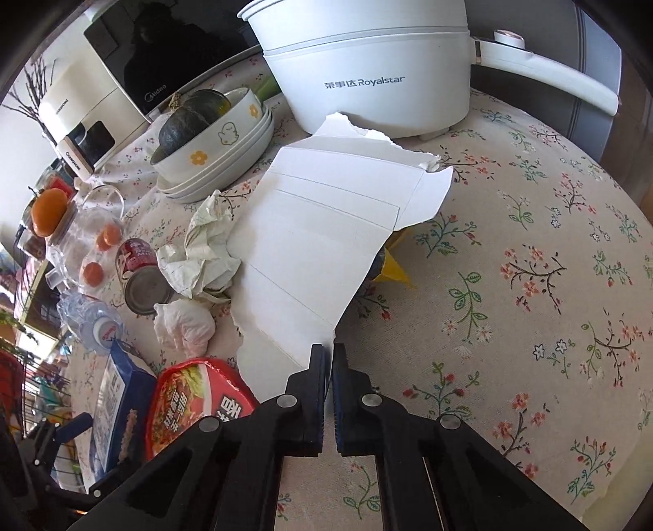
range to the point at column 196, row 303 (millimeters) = 165
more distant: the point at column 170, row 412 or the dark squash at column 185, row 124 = dark squash at column 185, row 124
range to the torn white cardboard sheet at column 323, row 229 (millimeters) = 139
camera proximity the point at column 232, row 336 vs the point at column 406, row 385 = point at column 406, row 385
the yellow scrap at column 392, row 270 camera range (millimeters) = 135
